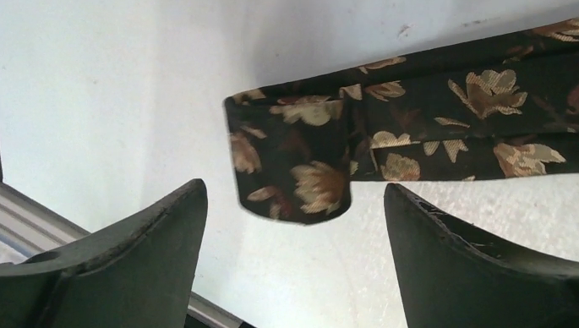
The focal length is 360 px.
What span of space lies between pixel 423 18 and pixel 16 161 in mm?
393

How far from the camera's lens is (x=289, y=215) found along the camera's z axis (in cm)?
16.3

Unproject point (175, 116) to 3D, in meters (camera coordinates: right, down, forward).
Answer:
(-0.081, -0.034, 0.261)

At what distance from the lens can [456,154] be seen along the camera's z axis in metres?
0.180

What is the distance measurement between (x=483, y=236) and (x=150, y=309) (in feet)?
0.287

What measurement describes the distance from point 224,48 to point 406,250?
167 millimetres

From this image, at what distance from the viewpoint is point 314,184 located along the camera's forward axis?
157 millimetres

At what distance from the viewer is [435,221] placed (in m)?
0.100

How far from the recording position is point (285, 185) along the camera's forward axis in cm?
16.1

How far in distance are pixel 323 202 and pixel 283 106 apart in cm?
4.5

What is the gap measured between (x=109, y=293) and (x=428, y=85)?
0.156m

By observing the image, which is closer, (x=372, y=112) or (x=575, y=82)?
(x=575, y=82)

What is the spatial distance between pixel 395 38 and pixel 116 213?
275mm

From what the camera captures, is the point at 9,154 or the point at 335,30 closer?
the point at 335,30

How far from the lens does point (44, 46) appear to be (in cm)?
29.3

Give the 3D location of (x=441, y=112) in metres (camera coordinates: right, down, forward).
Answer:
(0.074, -0.025, 0.173)

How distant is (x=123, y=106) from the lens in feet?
0.914

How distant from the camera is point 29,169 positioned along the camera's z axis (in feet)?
1.181

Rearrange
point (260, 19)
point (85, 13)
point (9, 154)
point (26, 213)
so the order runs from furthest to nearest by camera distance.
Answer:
point (26, 213), point (9, 154), point (85, 13), point (260, 19)

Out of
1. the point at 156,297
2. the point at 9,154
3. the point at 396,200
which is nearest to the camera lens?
the point at 156,297

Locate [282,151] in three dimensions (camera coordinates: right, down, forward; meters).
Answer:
(-0.003, -0.005, 0.158)

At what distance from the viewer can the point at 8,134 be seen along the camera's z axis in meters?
0.356

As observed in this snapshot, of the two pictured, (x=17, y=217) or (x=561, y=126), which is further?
(x=17, y=217)
